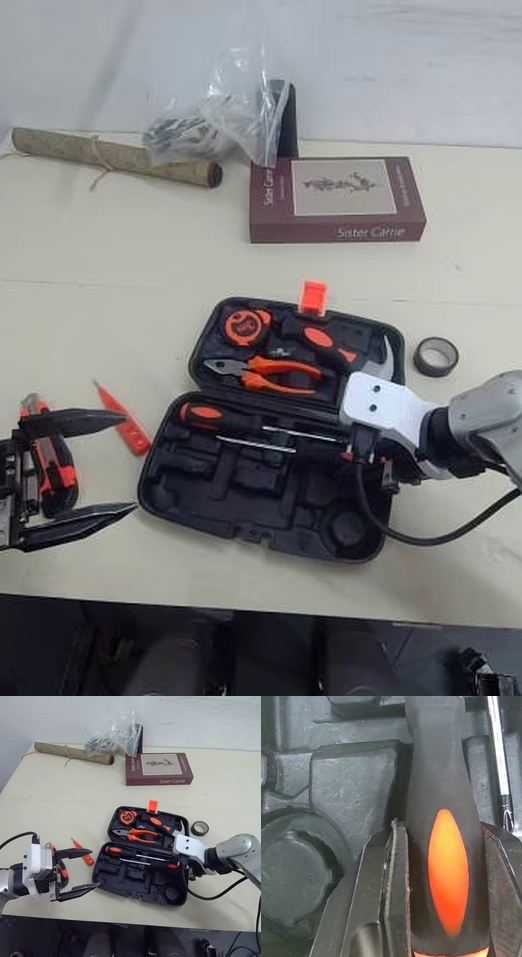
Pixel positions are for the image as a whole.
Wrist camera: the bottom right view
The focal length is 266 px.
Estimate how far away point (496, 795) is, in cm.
10.6
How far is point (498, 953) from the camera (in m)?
0.073
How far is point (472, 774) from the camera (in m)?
0.106
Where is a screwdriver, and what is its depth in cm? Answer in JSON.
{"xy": [444, 842], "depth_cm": 8.0}
